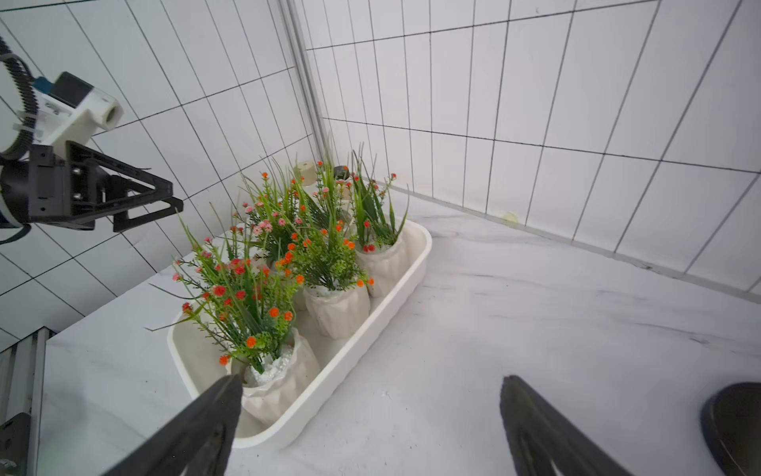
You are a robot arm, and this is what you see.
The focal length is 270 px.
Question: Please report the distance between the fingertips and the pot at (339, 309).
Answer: Approx. 0.260 metres

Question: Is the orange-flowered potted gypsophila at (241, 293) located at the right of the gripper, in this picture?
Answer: No

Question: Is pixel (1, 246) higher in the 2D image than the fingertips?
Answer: Yes

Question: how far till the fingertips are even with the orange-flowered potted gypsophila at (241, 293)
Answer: Approx. 0.147 metres

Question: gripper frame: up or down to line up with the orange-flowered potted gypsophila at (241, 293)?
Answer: Down

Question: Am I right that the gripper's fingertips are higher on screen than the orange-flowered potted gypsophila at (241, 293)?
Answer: No

